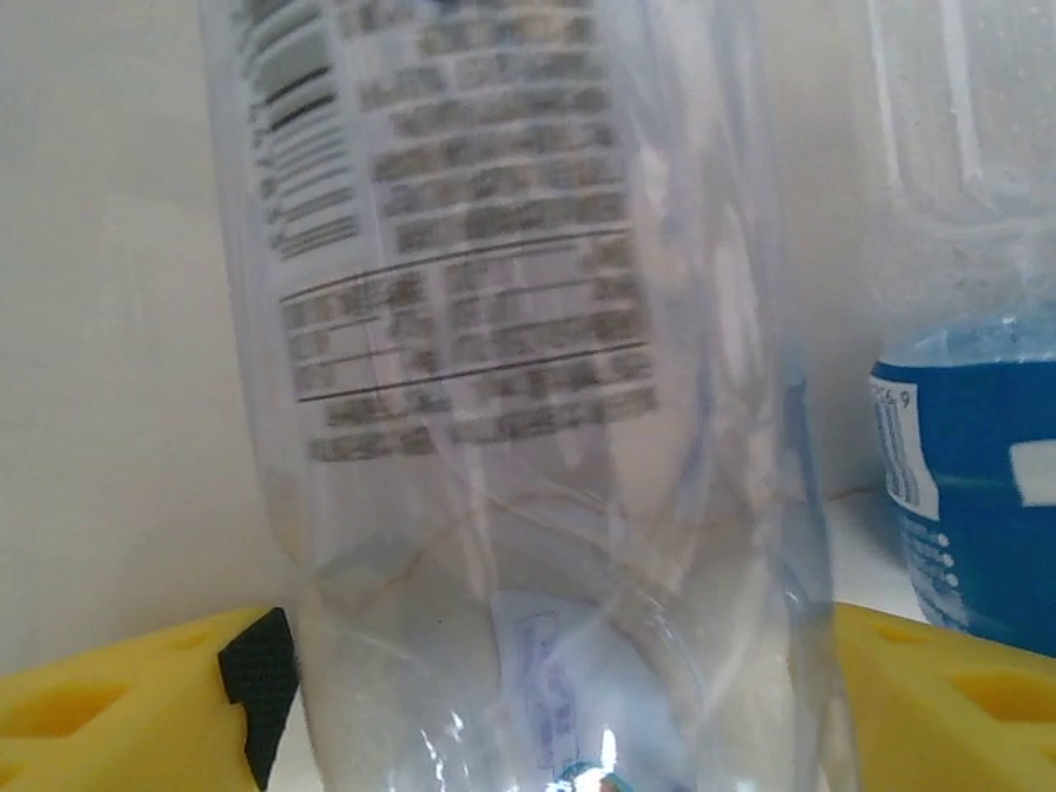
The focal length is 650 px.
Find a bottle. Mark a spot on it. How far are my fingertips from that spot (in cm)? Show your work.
Where the fingertips would meet: at (539, 636), depth ≈ 9.4 cm
Bottle: at (413, 314), depth ≈ 8.3 cm
Ahead = object depth - fingertip depth = 8.3 - 9.4 = -1.1 cm
Right of the fingertips ≈ -1.6 cm
Down from the fingertips ≈ -4.5 cm
Straight-line distance = sqrt(ahead^2 + right^2 + down^2) = sqrt((-1.1)^2 + (-1.6)^2 + (-4.5)^2) = 4.9 cm
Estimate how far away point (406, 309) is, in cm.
8.3
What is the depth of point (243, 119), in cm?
8.7
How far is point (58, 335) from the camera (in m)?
0.085
